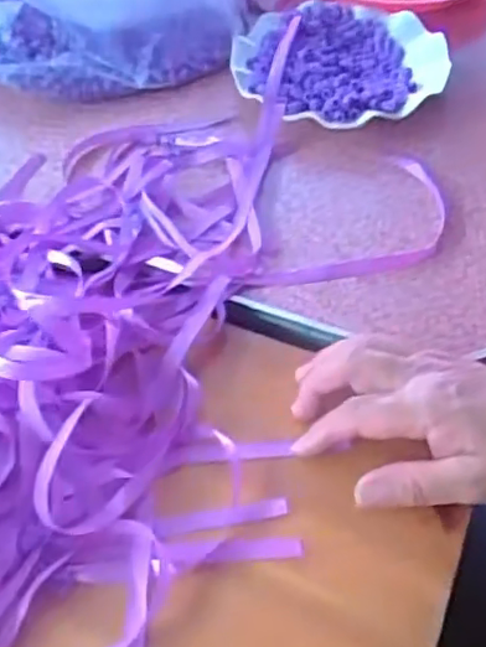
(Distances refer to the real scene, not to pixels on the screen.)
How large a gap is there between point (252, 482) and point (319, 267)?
0.516 ft

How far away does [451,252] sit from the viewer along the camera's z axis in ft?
1.55

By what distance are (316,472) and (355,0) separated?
482mm

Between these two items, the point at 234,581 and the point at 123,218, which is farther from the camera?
the point at 123,218

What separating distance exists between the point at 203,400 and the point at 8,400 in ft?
0.34

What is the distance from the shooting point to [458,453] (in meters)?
0.35

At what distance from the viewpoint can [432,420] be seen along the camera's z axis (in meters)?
0.35

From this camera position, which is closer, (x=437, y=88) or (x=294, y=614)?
(x=294, y=614)

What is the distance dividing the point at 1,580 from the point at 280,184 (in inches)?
12.53

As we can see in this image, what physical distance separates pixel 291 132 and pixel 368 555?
326 millimetres

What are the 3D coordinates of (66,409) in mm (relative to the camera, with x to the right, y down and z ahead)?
(-93, 45, 382)

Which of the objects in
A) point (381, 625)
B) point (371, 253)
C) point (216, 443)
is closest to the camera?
point (381, 625)

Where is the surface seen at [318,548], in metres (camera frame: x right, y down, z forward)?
(0.037, 0.110, 0.357)

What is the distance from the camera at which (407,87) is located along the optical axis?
56.3 cm

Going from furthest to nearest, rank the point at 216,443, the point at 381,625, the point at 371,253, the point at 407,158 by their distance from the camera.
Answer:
the point at 407,158 → the point at 371,253 → the point at 216,443 → the point at 381,625

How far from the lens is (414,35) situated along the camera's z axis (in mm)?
621

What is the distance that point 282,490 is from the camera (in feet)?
1.24

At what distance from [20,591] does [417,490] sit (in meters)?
0.20

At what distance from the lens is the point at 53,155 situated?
0.57 meters

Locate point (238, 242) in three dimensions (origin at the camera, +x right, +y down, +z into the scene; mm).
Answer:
(-3, -57, 489)

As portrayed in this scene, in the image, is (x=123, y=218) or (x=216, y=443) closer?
(x=216, y=443)

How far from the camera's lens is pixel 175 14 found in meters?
0.57

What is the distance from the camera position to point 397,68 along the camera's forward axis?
0.59 m
